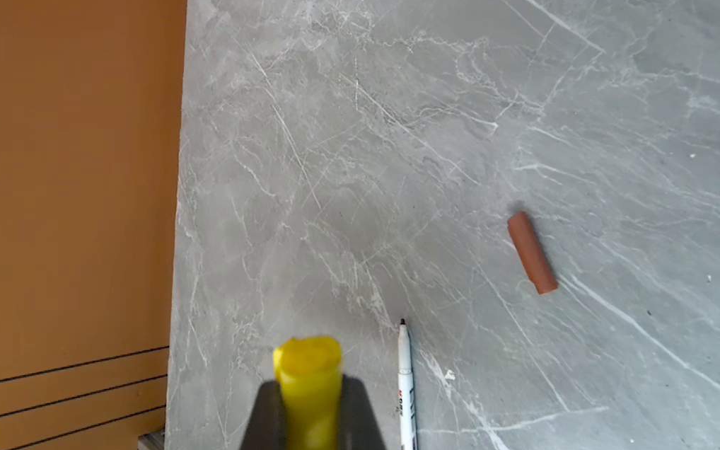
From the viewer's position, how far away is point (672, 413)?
10.00 inches

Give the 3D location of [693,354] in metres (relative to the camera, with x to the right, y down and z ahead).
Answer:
(0.150, 0.052, 0.247)

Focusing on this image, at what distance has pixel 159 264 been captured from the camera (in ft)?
2.144

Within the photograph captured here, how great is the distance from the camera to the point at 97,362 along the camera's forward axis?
60.9cm

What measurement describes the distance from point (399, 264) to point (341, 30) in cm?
18.9

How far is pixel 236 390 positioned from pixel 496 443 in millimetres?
279

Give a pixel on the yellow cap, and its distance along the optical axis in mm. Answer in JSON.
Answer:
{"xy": [312, 427], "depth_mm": 91}

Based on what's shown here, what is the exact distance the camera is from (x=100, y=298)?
1.971 feet

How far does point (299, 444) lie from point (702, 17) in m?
0.257

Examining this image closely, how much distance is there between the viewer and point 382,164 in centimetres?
36.4

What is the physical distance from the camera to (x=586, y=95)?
26.6 centimetres

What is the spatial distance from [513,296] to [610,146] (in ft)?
0.316

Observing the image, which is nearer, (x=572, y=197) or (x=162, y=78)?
(x=572, y=197)

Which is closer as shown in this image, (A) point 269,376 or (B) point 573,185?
(B) point 573,185

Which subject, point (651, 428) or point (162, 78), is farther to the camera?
point (162, 78)

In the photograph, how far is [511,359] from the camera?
0.305 m

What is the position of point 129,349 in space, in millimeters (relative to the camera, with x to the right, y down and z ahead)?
(-307, 148, 637)

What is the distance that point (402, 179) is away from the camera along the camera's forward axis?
1.160 ft
